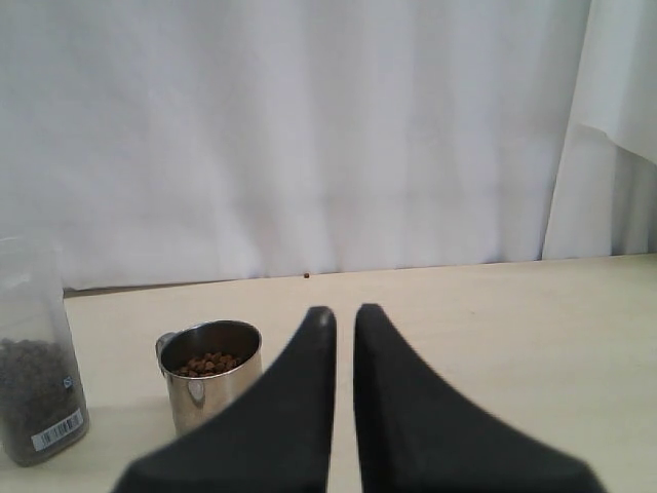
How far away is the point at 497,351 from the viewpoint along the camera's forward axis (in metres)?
0.532

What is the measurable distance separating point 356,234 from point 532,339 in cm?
26.8

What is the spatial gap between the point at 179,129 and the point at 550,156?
1.648 ft

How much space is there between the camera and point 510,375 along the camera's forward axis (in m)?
0.494

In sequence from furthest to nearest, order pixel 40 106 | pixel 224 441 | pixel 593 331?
pixel 40 106 > pixel 593 331 > pixel 224 441

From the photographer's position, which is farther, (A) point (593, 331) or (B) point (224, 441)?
(A) point (593, 331)

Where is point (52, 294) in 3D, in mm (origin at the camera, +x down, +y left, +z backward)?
(53, 216, -403)

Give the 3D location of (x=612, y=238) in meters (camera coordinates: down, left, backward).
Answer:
(0.017, -0.422, -0.756)

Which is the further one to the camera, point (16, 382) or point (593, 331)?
point (593, 331)

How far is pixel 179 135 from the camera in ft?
2.128

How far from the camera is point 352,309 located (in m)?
0.629

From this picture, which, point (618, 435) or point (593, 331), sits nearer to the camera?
point (618, 435)

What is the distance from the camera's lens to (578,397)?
18.11 inches

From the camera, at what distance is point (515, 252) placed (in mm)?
753

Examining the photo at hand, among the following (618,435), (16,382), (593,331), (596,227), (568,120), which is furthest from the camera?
(596,227)

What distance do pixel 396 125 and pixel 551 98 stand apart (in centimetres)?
21.0

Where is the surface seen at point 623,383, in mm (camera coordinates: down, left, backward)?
(146, -276, -476)

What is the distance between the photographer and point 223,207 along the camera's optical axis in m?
0.686

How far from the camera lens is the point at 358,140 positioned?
67.0 centimetres

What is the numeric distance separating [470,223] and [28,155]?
593 millimetres

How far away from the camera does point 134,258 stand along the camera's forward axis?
0.697m

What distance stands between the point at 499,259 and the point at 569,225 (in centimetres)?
10.9

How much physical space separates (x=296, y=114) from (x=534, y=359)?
0.398 meters
